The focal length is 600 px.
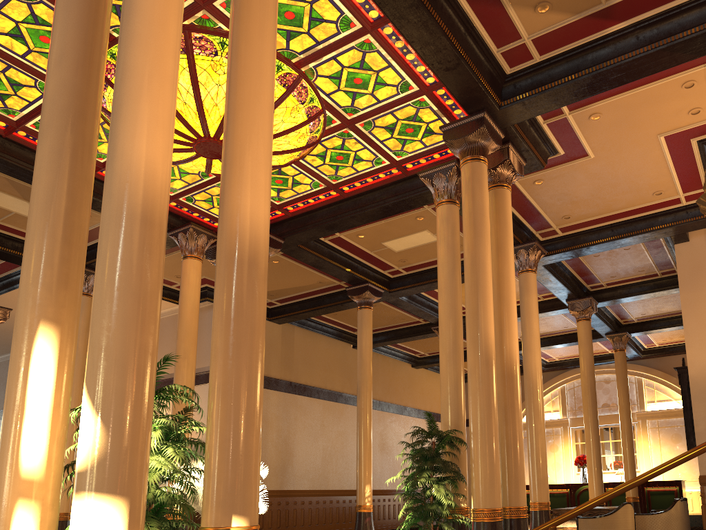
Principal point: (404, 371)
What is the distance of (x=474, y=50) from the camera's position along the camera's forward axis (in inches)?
273

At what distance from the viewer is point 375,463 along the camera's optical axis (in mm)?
20081

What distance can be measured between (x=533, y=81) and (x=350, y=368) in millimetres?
12996

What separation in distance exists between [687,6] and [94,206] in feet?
29.3

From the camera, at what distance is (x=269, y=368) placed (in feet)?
53.5

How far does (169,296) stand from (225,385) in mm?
12005

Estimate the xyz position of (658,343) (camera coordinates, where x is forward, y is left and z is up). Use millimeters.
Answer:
(21242, -9125, 1012)

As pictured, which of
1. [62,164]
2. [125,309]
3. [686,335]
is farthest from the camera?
[686,335]

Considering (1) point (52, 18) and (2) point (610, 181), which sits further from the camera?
(2) point (610, 181)

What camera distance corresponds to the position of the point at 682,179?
10.1 metres

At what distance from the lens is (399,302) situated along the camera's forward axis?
49.9 feet

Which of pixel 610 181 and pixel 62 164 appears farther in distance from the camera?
pixel 610 181

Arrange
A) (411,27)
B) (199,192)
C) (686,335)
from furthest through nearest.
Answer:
1. (686,335)
2. (199,192)
3. (411,27)

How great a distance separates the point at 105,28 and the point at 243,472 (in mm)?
3280

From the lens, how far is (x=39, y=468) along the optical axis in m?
3.49

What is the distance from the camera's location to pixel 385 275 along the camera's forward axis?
46.2 feet

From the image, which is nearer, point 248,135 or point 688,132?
point 248,135

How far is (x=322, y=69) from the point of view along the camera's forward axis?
7284mm

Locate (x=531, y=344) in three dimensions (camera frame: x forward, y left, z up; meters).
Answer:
(11.47, -2.51, 0.52)

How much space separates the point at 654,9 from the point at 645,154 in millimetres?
3047

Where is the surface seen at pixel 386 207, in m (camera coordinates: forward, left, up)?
(10.19, 0.27, 2.79)

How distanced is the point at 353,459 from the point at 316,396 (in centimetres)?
258

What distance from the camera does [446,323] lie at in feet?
28.1
